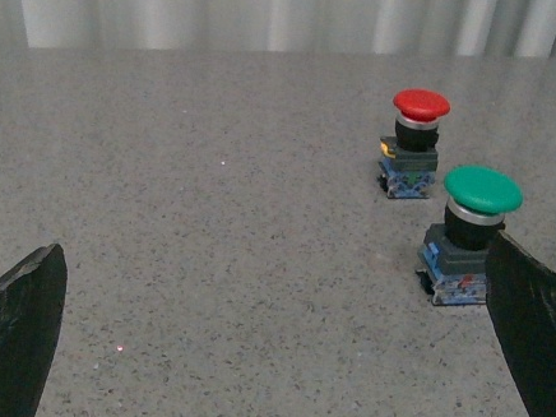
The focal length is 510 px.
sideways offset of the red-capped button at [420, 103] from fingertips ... Right: 13 centimetres.
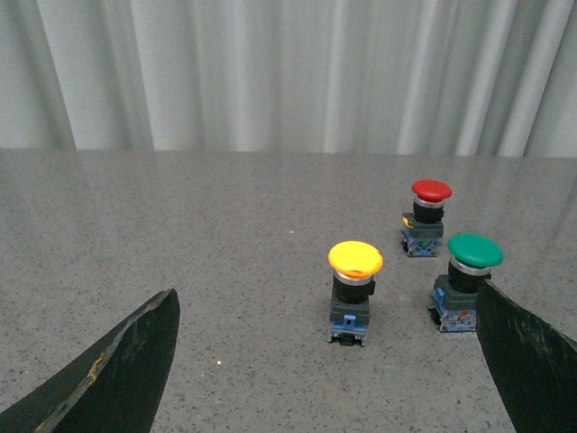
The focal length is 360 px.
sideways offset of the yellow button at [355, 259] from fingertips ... Right: 4 centimetres.
